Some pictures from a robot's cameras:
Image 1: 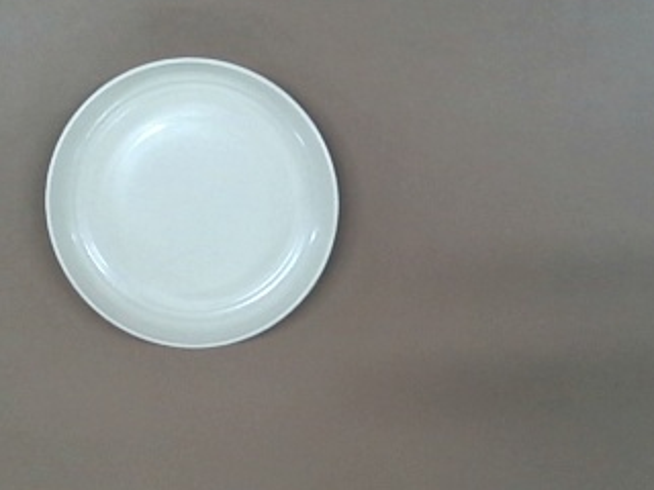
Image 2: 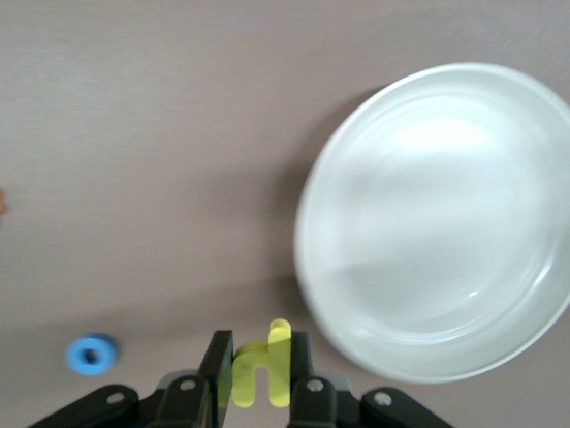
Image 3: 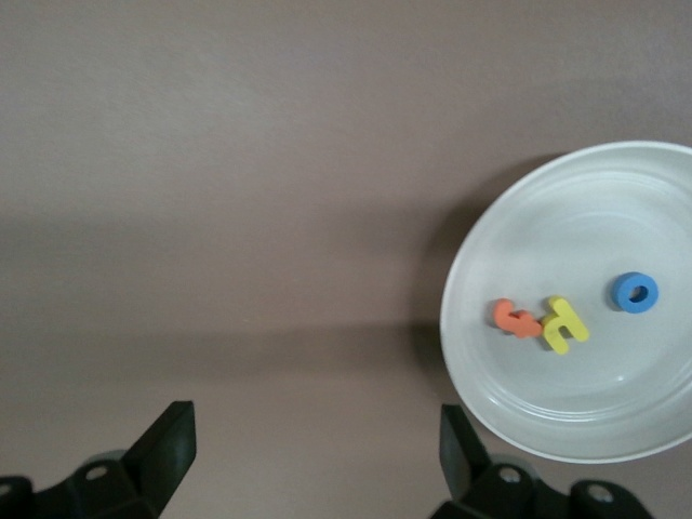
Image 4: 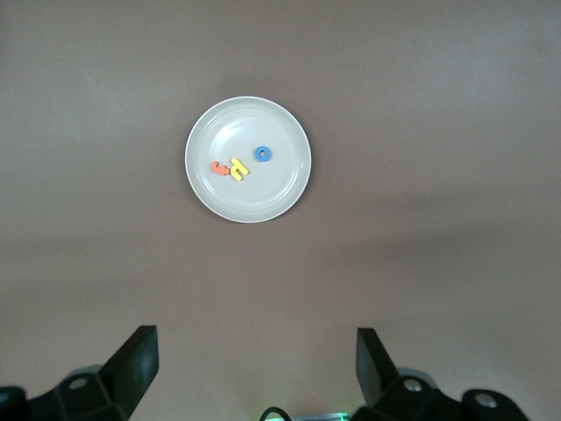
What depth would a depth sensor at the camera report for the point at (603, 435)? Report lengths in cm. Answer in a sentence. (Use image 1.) The point at (603, 435) has a depth from the camera of 61.2 cm.
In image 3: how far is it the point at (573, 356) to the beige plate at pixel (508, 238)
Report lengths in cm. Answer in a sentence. The Euclidean distance from the point at (573, 356) to the beige plate at pixel (508, 238) measures 9.2 cm.
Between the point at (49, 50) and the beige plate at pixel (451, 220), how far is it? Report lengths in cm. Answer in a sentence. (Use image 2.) The distance separating the beige plate at pixel (451, 220) and the point at (49, 50) is roughly 25.9 cm.
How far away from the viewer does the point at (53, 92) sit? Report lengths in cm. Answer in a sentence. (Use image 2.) From the lens, the point at (53, 92) is about 22.0 cm away.
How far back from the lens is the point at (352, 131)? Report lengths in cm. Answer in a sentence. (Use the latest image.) Along the camera's viewing axis, the point at (352, 131) is 55.2 cm out.
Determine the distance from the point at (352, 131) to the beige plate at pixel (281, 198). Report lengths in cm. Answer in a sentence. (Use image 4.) The distance separating the point at (352, 131) and the beige plate at pixel (281, 198) is roughly 16.0 cm.
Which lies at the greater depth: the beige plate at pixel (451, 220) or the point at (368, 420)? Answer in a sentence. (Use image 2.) Comparing how far the beige plate at pixel (451, 220) and the point at (368, 420) are from the camera, the farther is the beige plate at pixel (451, 220).
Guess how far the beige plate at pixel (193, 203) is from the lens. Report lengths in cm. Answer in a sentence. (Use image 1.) In camera coordinates, the beige plate at pixel (193, 203) has a depth of 54.9 cm.
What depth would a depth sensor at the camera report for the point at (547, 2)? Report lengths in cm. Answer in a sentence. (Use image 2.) The distance from the camera to the point at (547, 2) is 25.0 cm.
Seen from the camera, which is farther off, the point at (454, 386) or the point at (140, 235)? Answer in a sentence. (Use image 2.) Comparing the point at (140, 235) and the point at (454, 386), the more distant object is the point at (454, 386).
